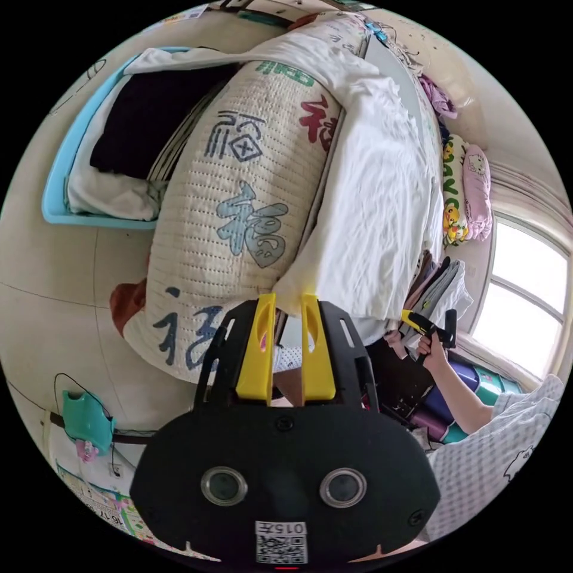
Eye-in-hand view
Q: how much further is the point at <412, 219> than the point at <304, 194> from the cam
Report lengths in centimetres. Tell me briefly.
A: Estimated 21 cm.
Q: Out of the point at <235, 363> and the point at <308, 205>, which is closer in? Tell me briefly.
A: the point at <235, 363>
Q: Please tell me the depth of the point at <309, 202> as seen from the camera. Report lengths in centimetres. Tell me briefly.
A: Looks like 20 cm.
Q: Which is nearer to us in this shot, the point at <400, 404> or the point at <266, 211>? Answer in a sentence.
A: The closer one is the point at <266, 211>.
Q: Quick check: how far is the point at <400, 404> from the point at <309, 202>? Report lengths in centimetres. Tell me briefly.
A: roughly 164 cm
